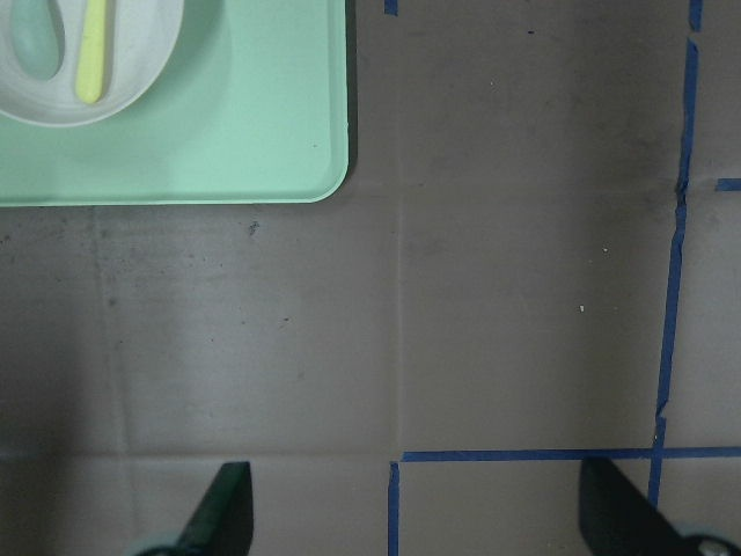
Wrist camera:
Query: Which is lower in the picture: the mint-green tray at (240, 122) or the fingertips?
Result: The fingertips.
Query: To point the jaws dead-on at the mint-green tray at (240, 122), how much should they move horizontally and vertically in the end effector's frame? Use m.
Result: Left by 0.119 m, then up by 0.157 m.
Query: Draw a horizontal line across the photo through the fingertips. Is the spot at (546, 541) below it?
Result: Yes.
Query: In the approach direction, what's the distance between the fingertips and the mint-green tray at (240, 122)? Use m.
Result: 0.284 m.
